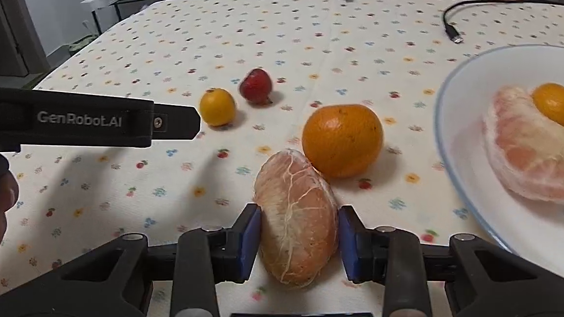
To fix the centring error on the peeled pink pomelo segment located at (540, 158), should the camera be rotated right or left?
Right
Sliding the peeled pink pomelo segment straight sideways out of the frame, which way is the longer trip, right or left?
Left
